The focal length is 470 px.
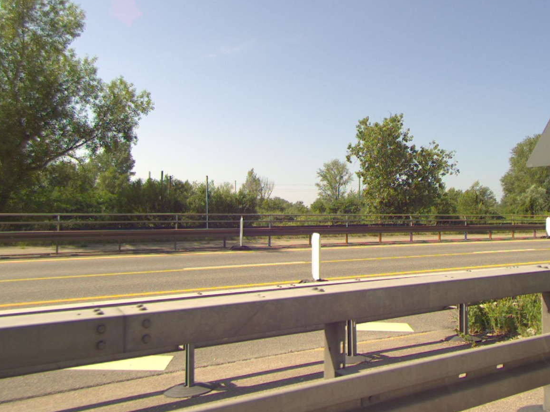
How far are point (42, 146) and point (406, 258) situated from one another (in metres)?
20.7

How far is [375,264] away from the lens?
1424 cm

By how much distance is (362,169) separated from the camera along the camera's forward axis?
33.4 meters

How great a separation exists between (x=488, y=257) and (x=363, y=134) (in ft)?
59.1

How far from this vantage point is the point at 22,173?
21.0 m

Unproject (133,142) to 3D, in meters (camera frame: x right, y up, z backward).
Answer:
(-6.75, 2.94, -22.46)

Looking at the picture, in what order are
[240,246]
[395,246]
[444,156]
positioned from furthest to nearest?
[444,156] → [395,246] → [240,246]

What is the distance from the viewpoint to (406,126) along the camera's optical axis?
31025mm

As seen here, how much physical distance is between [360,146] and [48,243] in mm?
21063

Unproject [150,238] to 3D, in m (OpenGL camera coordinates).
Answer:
(-5.39, -1.34, -20.38)

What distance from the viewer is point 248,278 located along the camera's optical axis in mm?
11314

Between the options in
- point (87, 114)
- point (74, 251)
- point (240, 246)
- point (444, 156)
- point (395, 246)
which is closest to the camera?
point (74, 251)

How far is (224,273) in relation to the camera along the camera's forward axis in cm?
1205

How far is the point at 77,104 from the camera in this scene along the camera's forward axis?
21859 mm

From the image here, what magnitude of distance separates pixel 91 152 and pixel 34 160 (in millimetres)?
3615

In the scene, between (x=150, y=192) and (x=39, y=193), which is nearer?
(x=150, y=192)

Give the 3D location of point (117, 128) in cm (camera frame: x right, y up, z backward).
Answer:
(-747, 356, -2233)

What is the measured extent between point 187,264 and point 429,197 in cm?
2242

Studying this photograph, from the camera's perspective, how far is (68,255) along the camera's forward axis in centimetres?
1474

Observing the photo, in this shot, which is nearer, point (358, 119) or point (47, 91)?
point (47, 91)

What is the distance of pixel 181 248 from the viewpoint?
56.5 feet

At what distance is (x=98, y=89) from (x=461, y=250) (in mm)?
18498

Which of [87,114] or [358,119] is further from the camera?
[358,119]
